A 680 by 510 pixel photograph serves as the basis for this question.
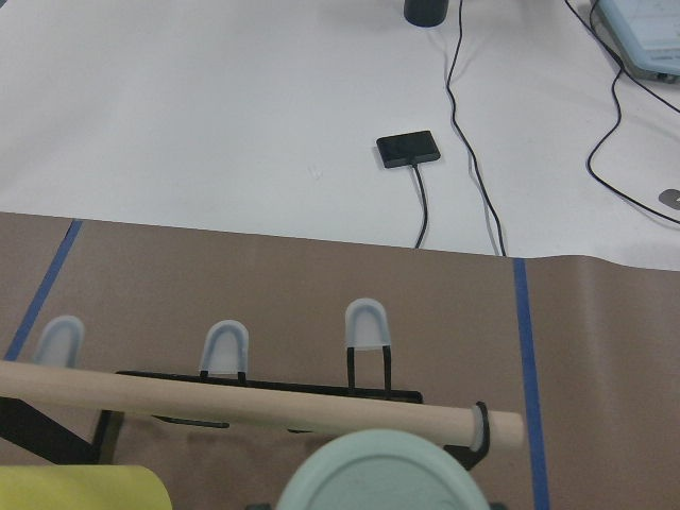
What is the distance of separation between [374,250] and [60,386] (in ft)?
0.951

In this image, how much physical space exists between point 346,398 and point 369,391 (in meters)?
0.180

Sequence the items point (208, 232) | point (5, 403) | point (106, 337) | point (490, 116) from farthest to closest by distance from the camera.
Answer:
point (490, 116) → point (208, 232) → point (106, 337) → point (5, 403)

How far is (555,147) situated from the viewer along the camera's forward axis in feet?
2.150

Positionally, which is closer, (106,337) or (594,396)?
(594,396)

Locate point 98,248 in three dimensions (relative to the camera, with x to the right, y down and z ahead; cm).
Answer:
(-21.6, -0.8, 44.0)

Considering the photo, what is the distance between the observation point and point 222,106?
2.289ft

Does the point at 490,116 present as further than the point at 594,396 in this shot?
Yes

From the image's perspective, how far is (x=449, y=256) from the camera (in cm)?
43.3

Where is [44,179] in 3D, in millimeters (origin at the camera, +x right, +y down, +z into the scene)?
(-376, -99, 625)

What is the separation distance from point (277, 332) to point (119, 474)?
17.6cm

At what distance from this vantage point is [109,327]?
15.68 inches

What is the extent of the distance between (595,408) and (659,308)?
11.0 cm

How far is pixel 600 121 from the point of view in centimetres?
68.2

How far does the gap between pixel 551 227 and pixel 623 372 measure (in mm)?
242

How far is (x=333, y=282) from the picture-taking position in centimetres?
42.0

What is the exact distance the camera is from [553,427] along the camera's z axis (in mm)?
354

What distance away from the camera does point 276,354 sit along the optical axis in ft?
1.265

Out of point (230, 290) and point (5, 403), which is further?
point (230, 290)

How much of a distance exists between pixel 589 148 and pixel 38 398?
26.57 inches

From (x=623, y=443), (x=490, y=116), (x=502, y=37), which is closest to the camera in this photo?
(x=623, y=443)

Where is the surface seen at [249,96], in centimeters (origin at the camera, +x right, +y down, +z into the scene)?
(-13.1, -23.2, 71.0)

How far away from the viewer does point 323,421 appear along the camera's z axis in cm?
18.1
